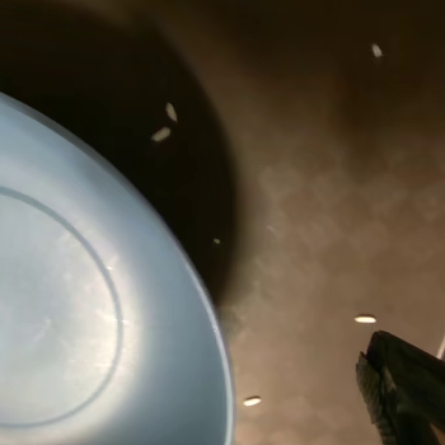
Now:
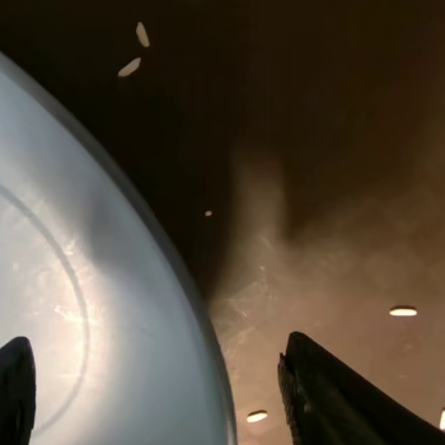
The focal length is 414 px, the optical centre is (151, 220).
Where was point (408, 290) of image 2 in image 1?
[369, 302]
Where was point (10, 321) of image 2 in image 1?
[59, 320]
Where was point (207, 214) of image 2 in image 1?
[216, 241]
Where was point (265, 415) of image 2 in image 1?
[259, 400]
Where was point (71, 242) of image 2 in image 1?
[112, 259]
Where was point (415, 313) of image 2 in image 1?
[374, 320]
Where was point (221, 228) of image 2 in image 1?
[227, 253]
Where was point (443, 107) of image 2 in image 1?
[389, 168]
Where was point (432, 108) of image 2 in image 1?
[382, 168]
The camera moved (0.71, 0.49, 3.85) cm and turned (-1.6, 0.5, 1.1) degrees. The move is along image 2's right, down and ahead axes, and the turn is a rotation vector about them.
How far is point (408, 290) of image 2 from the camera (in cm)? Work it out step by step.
In image 1: (369, 302)
Lens distortion: small
Corrected for the turn = (369, 302) rotated by (1.6, -0.5, -1.1) degrees = (365, 286)
Parallax in x = 365 - 408 = -43 px
Pixels from centre = 365 - 151 = 214 px
Depth = (focal length * move right - pixels from centre * move ahead) / parallax = (414 * 0.71 - 214 * 3.85) / (-43) = (293.94 - 823.9) / (-43) = -529.96 / (-43) = 12.3 cm
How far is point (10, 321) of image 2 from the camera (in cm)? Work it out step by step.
In image 1: (59, 320)
Lens distortion: small
Corrected for the turn = (59, 320) rotated by (1.6, -0.5, -1.1) degrees = (58, 310)
Parallax in x = 58 - 10 = 48 px
Pixels from centre = 58 - 151 = -93 px
Depth = (focal length * move right - pixels from centre * move ahead) / parallax = (414 * 0.71 - (-93) * 3.85) / 48 = (293.94 - (-358.05)) / 48 = 651.99 / 48 = 13.6 cm
